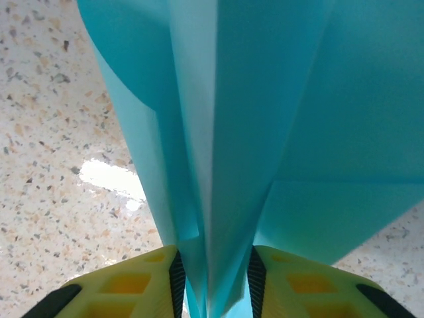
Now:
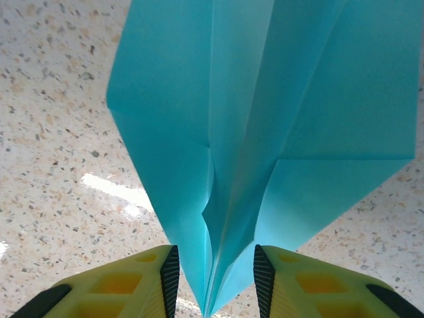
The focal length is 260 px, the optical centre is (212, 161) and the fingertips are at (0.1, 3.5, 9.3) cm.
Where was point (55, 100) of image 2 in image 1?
[25, 107]
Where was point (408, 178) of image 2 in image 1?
out of view
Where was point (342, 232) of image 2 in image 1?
[367, 262]
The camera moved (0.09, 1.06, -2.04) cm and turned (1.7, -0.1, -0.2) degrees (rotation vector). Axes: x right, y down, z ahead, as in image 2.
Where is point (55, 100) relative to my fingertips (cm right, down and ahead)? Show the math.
Match in image 1: (25, 107)
Lens distortion: small
Without the rotation = (25, 107) rotated by (-1.7, 0.1, 0.2) degrees = (27, 114)
Shift in x = 27 − 55 = -28 px
Pixels from centre = 27 − 212 = -185 px
Depth = (focal length × move right − pixels from centre × move ahead) / shift = (260 × 0.09 − (-185) × (-2.04)) / (-28) = (23.4 − 377.4) / (-28) = -354 / (-28) = 12.6 cm
Right of the camera = (x − centre x) × depth / focal length = (55 − 212) × 12.6 / 260 = -7.6 cm
Down from the camera = (y − centre y) × depth / focal length = (100 − 161) × 12.6 / 260 = -3.0 cm
From the fingertips = (right, down, depth) − fingertips = (-7.6, -3.0, 12.6) − (0.1, 3.5, 9.3) = (-7.7, -6.5, 3.3) cm
Would the fingertips close on that exact spot? no
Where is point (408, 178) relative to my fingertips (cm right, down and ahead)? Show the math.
Match in image 1: out of view, so can't triangulate
Depth ≈ 11.6 cm
Right of the camera = (x − centre x) × depth / focal length = (408 − 212) × 11.6 / 260 = 8.7 cm
Down from the camera = (y − centre y) × depth / focal length = (178 − 161) × 11.6 / 260 = 0.8 cm
From the fingertips = (right, down, depth) − fingertips = (8.7, 0.8, 11.6) − (0.1, 3.5, 9.3) = (8.6, -2.7, 2.3) cm
Would the fingertips close on that exact spot? no
